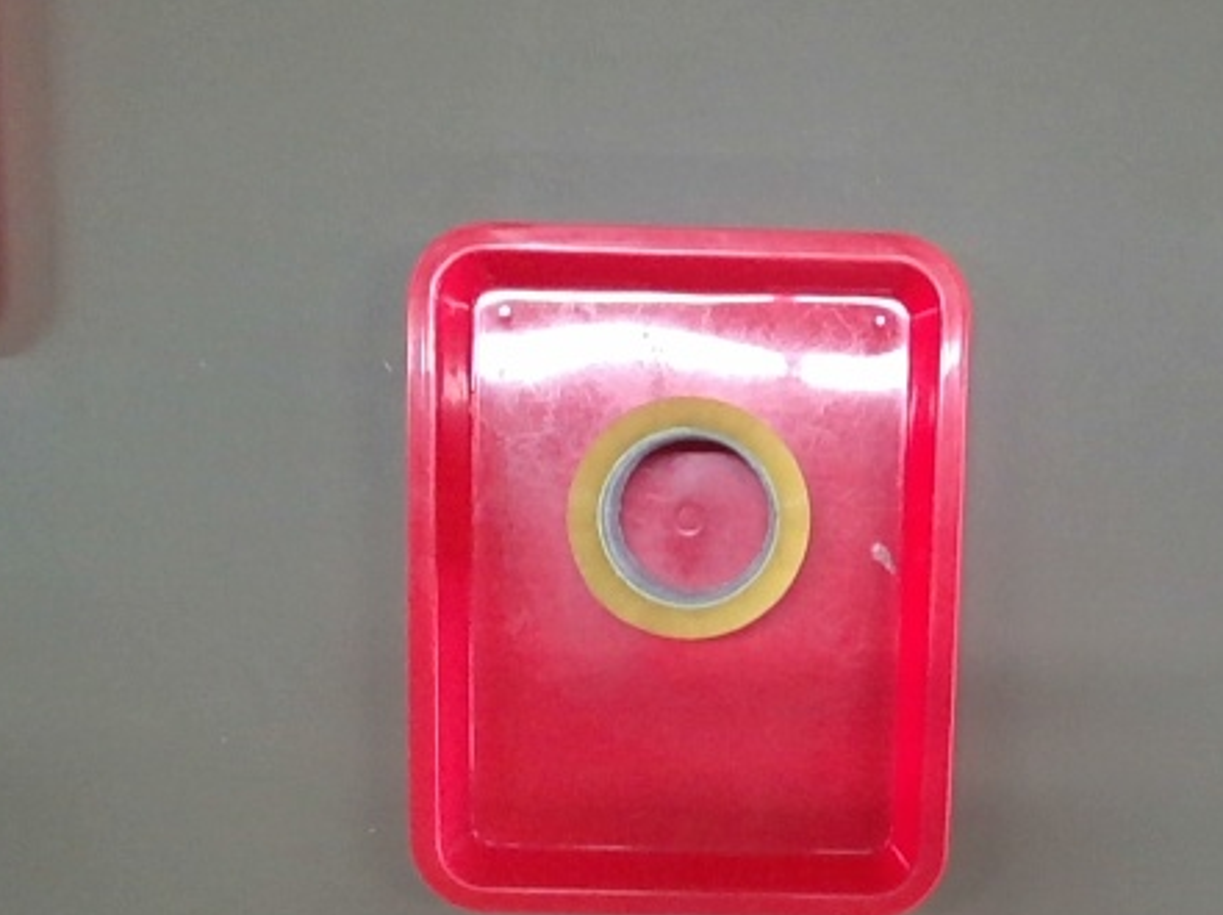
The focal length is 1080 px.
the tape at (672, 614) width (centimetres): 11.1
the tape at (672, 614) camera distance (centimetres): 50.0
